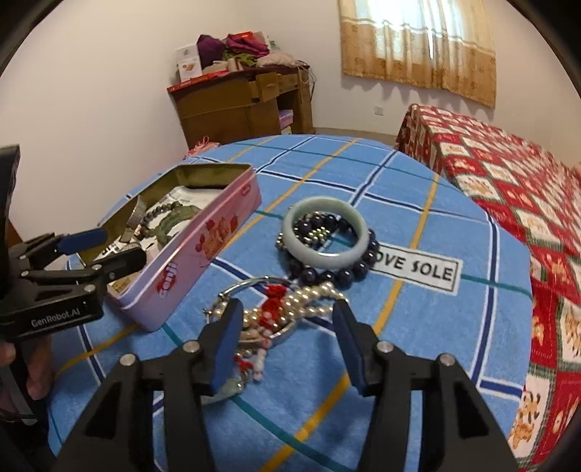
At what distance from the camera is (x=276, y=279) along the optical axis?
7.00 inches

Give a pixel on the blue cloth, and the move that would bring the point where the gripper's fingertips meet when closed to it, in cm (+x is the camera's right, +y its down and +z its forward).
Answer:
(418,327), offset (8.9, 1.7, -0.7)

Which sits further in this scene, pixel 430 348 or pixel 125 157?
pixel 125 157

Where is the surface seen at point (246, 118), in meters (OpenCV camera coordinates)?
(-0.208, -0.718, 1.076)

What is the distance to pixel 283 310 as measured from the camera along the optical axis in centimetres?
13.5

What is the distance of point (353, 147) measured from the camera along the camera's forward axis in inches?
13.02

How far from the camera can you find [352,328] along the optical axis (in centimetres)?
8.8

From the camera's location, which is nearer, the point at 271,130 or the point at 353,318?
the point at 353,318

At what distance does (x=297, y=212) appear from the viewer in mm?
189

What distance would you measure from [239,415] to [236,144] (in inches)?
17.86

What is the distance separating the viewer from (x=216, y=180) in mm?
280

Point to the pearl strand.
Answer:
[291, 307]

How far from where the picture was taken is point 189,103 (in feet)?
3.573

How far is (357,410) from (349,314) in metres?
0.060

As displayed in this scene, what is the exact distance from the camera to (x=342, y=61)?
1406 mm

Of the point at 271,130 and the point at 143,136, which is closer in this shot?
the point at 143,136

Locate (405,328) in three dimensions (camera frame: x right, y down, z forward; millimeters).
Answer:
(81, 53, 125)

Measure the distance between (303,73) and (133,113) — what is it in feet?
4.704

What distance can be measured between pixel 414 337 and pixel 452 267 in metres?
0.070
